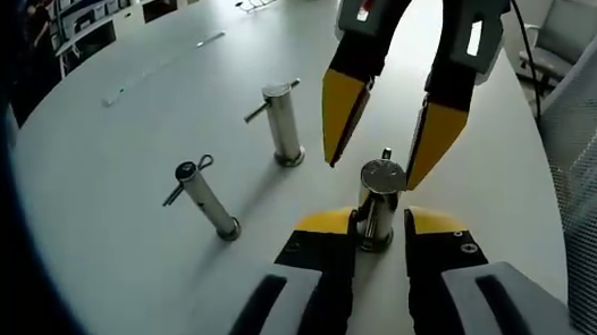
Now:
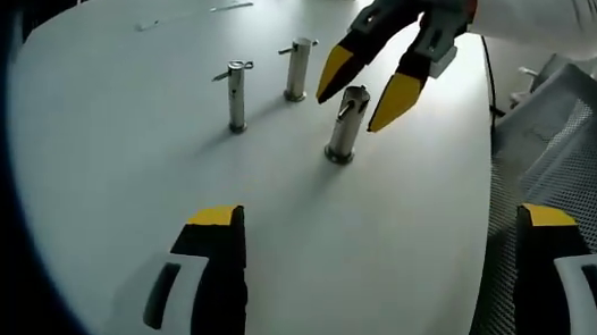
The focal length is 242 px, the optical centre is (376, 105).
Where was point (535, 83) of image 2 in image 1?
[540, 38]
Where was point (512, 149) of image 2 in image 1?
[562, 135]
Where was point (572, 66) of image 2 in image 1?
out of view
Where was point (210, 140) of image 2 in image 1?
[203, 255]
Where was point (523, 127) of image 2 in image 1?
[571, 107]
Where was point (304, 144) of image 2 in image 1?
hidden
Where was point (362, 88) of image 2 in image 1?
[388, 157]
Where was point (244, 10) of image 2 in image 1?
[219, 42]
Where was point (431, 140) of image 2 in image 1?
[480, 163]
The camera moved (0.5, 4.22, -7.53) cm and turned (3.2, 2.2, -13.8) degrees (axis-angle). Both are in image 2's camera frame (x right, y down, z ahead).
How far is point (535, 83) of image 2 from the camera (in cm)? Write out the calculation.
In image 1: (540, 38)
Lens distortion: too large to triangulate
Depth by eye ≈ 172.2 cm
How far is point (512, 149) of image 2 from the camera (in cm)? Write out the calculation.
In image 1: (562, 135)
Lens distortion: too large to triangulate
Depth by eye ≈ 30.6 cm
